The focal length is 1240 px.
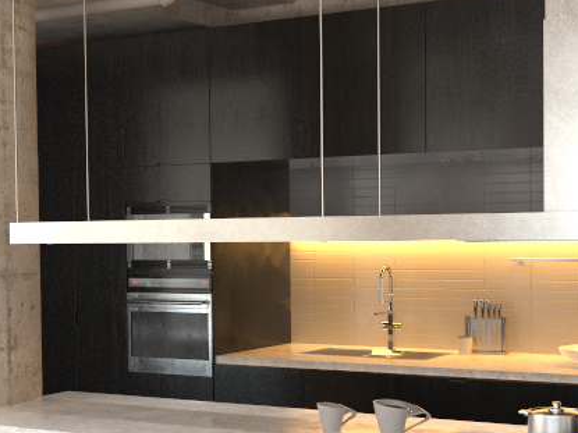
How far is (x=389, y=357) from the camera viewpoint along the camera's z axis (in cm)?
785

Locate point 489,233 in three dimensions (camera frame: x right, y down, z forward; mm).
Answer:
(675, 58, 4219)

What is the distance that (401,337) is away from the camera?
8.25 metres

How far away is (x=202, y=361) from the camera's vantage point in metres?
7.81

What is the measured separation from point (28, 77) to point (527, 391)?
3146mm

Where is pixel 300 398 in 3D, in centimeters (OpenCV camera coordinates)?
(7, 111, 746)

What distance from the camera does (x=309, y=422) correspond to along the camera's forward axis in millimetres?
5066

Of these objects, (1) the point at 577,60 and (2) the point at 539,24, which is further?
(2) the point at 539,24

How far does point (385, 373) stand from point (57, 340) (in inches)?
96.7

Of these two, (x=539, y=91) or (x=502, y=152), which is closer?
(x=539, y=91)

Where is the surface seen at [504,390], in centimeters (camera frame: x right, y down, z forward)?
(118, 96, 684)

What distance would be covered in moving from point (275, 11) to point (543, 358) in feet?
10.1

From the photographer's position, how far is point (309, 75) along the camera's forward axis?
744cm

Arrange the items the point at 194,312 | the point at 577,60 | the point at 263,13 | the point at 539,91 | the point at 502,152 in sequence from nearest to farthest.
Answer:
the point at 577,60 < the point at 539,91 < the point at 502,152 < the point at 194,312 < the point at 263,13

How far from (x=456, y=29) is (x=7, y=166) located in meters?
2.72

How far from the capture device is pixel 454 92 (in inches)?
275

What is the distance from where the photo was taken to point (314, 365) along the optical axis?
7.45 meters

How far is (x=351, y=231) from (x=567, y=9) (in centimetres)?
105

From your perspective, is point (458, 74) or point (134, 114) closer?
point (458, 74)

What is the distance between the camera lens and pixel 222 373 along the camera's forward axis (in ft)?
25.4

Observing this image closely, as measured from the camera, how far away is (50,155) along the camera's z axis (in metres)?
8.43

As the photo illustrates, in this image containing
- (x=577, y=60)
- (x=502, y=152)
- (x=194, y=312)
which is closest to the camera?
(x=577, y=60)

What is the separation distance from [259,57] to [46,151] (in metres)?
1.78
